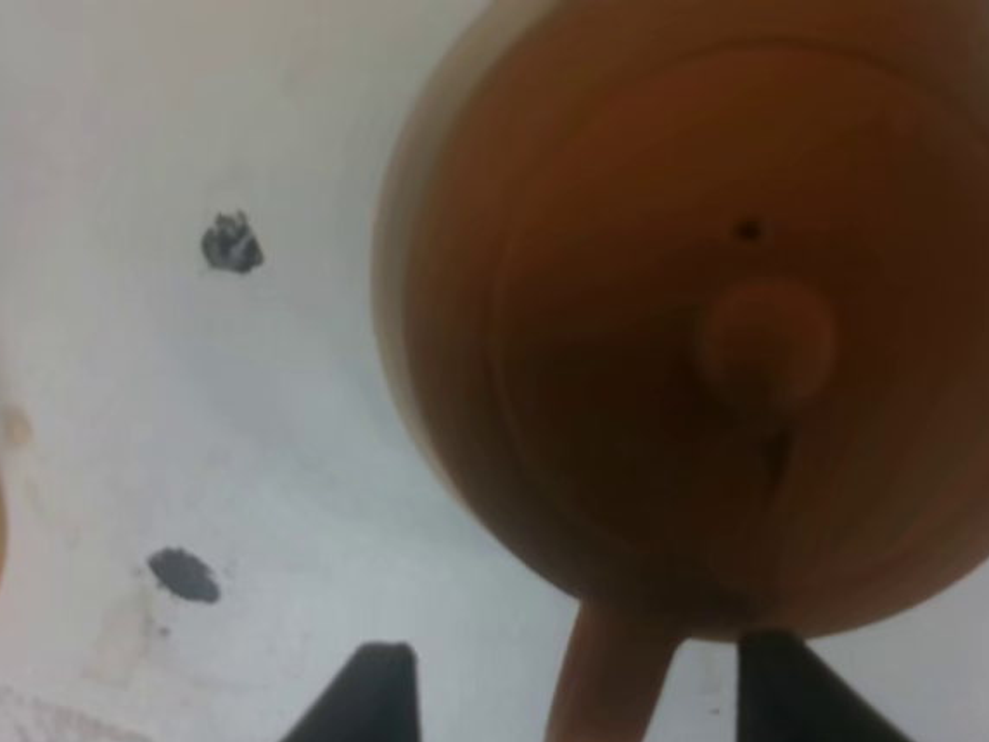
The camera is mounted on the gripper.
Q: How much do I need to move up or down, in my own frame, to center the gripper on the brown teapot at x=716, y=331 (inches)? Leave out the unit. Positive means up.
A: 1.6
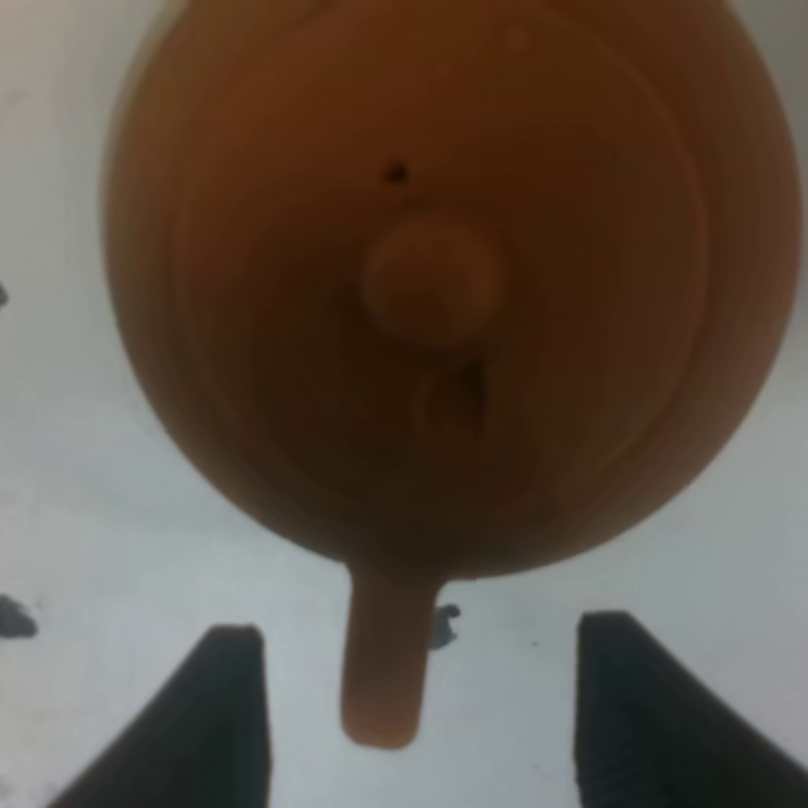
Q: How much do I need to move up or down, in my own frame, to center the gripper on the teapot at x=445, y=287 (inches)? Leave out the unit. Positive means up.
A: 1.8
